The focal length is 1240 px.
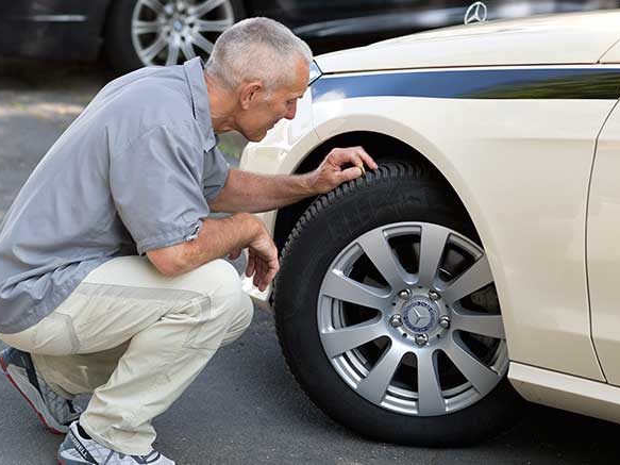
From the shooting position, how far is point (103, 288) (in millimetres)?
3133

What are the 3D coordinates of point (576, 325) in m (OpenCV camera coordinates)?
(0.66, 0.23, 3.06)

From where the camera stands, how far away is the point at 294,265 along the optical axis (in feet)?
11.7

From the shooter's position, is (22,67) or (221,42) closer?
(221,42)

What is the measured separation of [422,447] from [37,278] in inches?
46.8

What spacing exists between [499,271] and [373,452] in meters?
0.70

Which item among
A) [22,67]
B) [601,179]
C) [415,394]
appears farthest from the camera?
[22,67]

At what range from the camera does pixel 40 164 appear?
10.5 feet

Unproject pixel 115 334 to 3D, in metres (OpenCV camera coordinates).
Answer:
(-0.50, 0.26, 3.19)

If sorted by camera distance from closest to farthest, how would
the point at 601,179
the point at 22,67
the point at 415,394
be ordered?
the point at 601,179
the point at 415,394
the point at 22,67

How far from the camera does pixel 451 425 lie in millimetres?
3471

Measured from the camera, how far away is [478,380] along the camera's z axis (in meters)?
3.41

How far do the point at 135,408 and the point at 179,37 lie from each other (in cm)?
473

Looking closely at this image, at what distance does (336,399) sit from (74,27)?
4414mm

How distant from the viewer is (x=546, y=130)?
120 inches

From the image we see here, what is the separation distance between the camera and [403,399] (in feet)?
11.5

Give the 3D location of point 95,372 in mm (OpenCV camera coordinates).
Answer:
(-595, 389, 3446)

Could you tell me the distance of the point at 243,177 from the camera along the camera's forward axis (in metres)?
3.57

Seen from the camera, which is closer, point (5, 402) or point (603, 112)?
point (603, 112)

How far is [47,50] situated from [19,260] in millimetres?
4457

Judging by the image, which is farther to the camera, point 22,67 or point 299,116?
point 22,67

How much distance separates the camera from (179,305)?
3150 millimetres

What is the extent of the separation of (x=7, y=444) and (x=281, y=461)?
2.54ft
